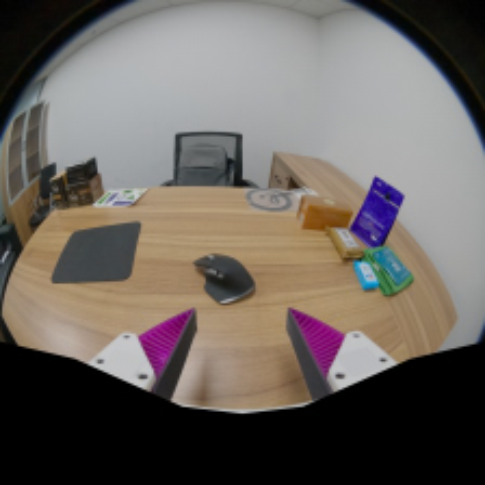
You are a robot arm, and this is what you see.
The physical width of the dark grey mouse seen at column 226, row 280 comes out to 78mm.
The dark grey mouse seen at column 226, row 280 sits 314mm from the camera.
